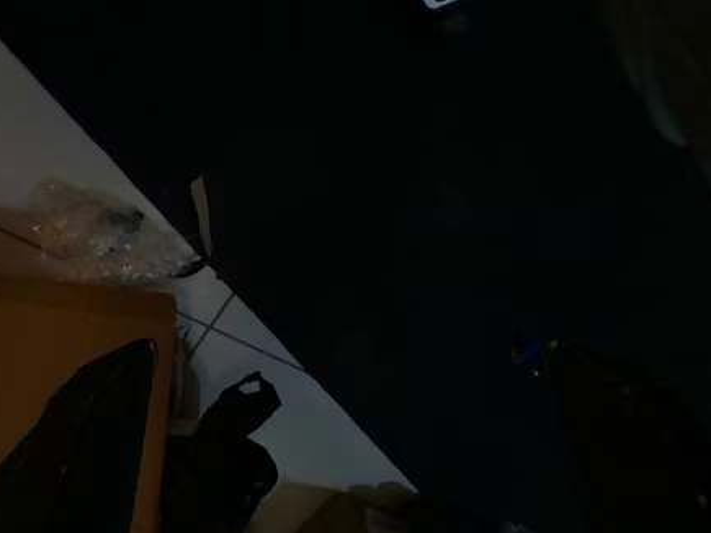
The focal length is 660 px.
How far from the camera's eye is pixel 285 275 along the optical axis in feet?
2.582

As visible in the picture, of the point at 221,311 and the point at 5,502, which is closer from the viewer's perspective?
the point at 5,502

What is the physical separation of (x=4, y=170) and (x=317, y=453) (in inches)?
21.88

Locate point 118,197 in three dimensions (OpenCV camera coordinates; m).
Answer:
(-0.262, -0.077, 0.699)

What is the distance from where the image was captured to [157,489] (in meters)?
0.558

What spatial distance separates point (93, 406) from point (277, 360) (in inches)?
29.64

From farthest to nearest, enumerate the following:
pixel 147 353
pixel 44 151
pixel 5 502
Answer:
1. pixel 44 151
2. pixel 147 353
3. pixel 5 502

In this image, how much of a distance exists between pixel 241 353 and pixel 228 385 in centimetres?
5.0

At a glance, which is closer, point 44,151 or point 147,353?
point 147,353

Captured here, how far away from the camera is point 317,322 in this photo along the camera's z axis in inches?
32.60

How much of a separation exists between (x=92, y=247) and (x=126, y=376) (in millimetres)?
655

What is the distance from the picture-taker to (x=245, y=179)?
72.4cm

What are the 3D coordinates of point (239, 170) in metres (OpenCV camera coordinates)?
(-0.130, -0.106, 0.719)

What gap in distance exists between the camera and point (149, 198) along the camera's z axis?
70.9cm

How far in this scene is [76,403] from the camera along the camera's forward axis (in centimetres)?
8.5

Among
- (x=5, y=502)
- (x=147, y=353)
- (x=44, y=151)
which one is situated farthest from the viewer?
(x=44, y=151)

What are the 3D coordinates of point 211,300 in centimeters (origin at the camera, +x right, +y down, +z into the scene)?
(-17.2, 4.0, 76.3)

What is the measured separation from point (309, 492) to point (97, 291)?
0.490 m

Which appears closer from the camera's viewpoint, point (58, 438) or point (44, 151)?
point (58, 438)

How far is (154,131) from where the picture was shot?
684 millimetres

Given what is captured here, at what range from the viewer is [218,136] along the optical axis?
70.1 centimetres

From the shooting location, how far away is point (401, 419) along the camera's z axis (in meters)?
0.934

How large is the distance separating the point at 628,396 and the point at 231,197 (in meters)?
0.669
